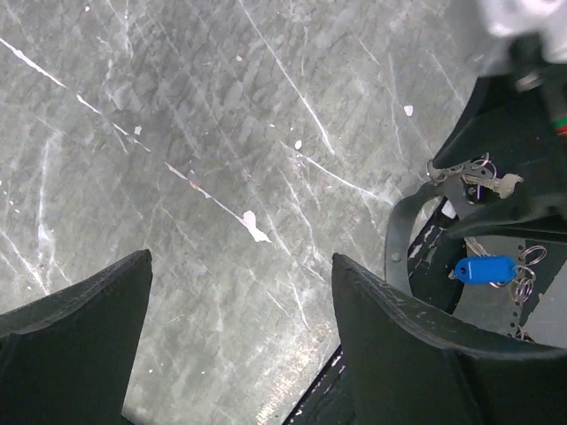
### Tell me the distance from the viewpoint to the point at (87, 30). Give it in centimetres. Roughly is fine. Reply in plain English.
The camera is 33 cm from the point at (87, 30).

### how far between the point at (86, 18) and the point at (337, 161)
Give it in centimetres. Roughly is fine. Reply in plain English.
About 26 cm, straight-line.

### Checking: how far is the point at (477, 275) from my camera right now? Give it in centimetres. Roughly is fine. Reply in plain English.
I'd say 33 cm.

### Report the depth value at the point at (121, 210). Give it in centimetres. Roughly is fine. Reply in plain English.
It's about 32 cm away.

